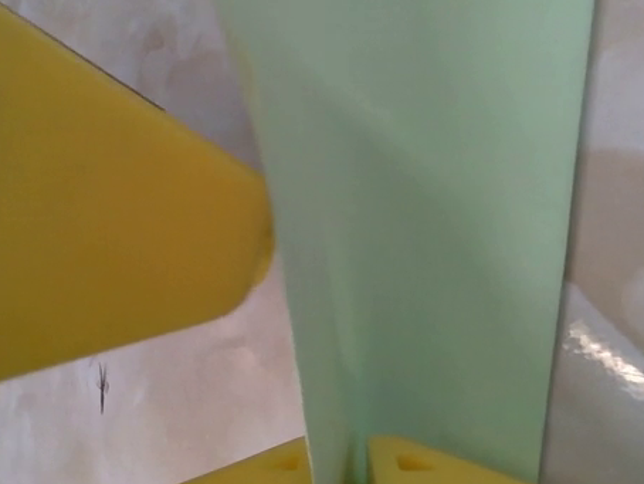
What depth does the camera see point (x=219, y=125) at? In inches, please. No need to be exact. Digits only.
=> 6
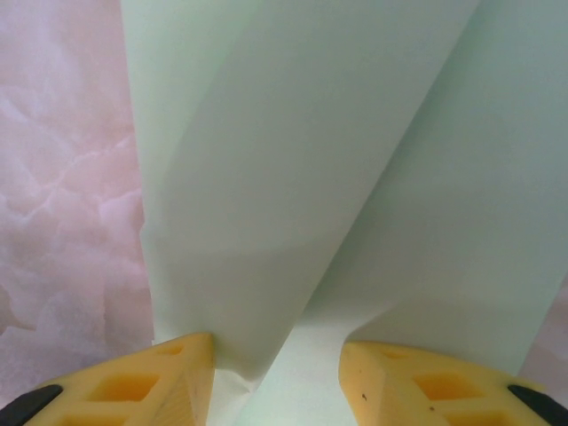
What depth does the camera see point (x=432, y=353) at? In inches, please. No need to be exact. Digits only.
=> 3
